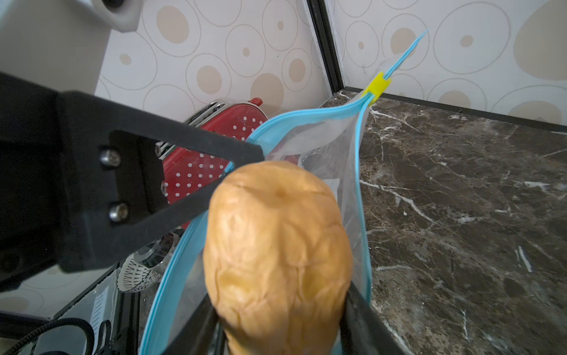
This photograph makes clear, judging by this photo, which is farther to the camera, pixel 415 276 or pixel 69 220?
pixel 415 276

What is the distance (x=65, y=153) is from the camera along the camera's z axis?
7.5 centimetres

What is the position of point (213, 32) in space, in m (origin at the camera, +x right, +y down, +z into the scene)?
(-0.152, -0.297, 0.438)

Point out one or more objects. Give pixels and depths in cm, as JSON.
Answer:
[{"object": "wrinkly tan potato", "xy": [276, 246], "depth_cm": 6.1}]

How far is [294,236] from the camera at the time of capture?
0.064 meters

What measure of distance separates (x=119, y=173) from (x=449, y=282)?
0.323 meters

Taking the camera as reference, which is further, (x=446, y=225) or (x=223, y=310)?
(x=446, y=225)

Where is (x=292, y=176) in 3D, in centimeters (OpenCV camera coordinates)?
(0.4, 0.0, 7.5)

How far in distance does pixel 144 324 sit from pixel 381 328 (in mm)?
484

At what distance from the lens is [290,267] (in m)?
0.062

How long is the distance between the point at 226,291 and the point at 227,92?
1.675ft

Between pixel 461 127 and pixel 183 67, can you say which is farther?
pixel 183 67

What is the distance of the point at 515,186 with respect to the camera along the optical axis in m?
0.259

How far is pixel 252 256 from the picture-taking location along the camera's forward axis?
0.061 metres

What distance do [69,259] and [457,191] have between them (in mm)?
396

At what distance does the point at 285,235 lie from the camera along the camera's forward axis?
6.3 centimetres

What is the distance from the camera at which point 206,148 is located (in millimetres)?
93

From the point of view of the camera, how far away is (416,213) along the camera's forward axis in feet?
0.954
